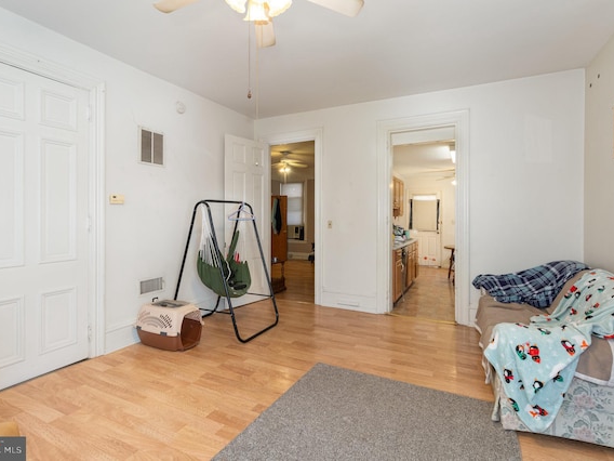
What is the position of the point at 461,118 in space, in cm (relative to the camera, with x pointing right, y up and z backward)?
(170, 124, -376)

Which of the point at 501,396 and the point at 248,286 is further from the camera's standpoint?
the point at 248,286

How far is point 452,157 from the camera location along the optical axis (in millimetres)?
6889

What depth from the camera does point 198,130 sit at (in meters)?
3.90

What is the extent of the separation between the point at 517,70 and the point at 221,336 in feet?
12.9

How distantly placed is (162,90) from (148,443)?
316 centimetres

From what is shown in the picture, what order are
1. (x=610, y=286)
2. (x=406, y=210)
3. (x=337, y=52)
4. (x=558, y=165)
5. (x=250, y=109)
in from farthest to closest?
(x=406, y=210), (x=250, y=109), (x=558, y=165), (x=337, y=52), (x=610, y=286)

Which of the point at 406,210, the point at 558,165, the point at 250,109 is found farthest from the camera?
the point at 406,210

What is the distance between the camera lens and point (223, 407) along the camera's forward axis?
2112 millimetres

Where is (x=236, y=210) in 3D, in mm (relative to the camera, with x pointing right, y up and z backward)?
(-908, 255, -4244)

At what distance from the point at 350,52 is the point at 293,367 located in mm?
2692

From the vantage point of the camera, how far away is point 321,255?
457 cm

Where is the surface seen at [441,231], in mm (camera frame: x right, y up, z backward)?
(3545, -14, -8947)

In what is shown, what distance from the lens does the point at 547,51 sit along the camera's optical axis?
9.64 ft

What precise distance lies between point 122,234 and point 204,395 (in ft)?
5.58

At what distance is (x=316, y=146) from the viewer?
14.8 feet

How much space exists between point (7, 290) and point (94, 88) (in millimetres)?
1736

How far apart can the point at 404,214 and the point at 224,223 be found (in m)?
6.28

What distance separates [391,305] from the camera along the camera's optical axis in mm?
4379

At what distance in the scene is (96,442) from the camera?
1768 millimetres

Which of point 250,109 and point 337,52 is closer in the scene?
point 337,52

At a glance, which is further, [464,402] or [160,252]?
[160,252]

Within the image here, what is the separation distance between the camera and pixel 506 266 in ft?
11.9
